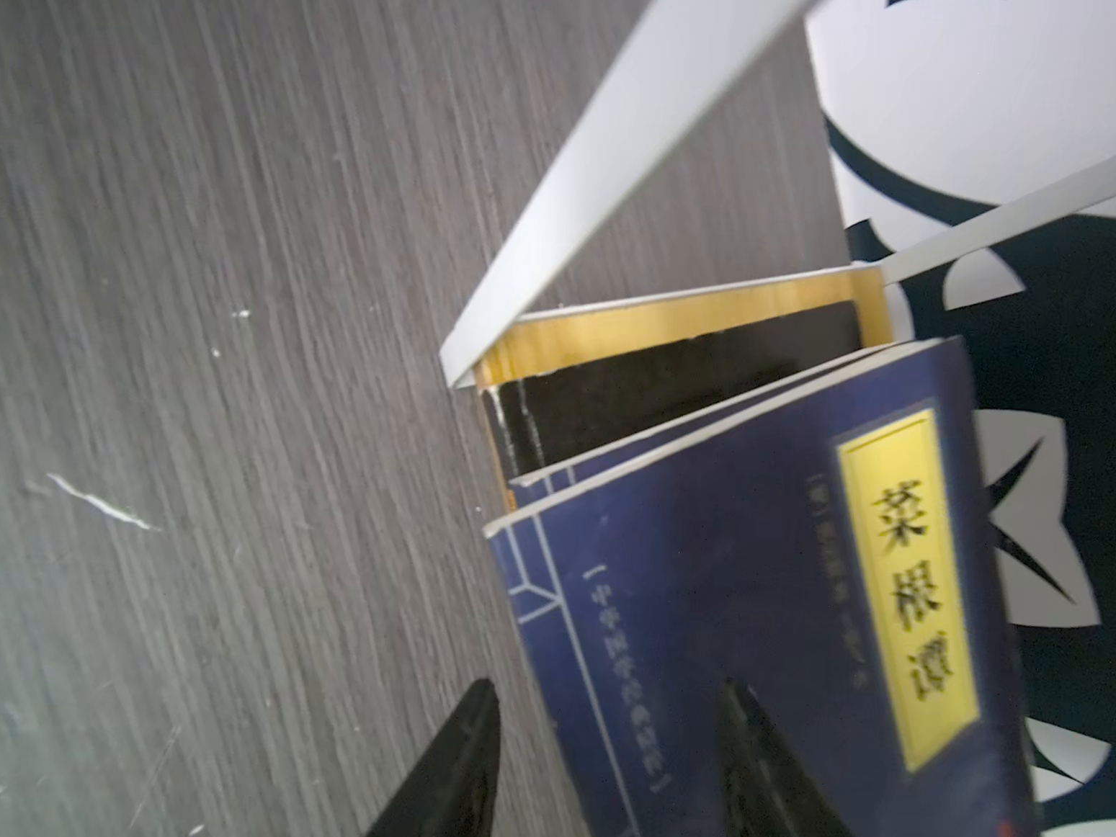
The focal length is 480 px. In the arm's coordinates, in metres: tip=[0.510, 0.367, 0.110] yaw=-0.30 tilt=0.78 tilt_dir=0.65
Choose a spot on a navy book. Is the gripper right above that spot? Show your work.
Navy book: at (699, 587)
Going straight down, the gripper lands at: (596, 696)
Error right in the picture: about 0.023 m
Error up in the picture: about 0.018 m
Picture right, in the arm's axes = (cos(yaw), sin(yaw)) = (cos(-0.30), sin(-0.30)) = (0.955, -0.296)
Picture up, in the arm's axes = (-sin(yaw), cos(yaw)) = (0.296, 0.955)
Move = error right * picture right + error up * picture up = 0.023 * (0.955, -0.296) + 0.018 * (0.296, 0.955) = (0.027, 0.010) m
Goal = tip + move = (0.510, 0.367) + (0.027, 0.010) = (0.537, 0.377) m
Distance to move = sqrt(0.027^2 + 0.010^2) = 0.029 m
Lined up (within 0.02 m)? 0.029 >= 0.02, so no
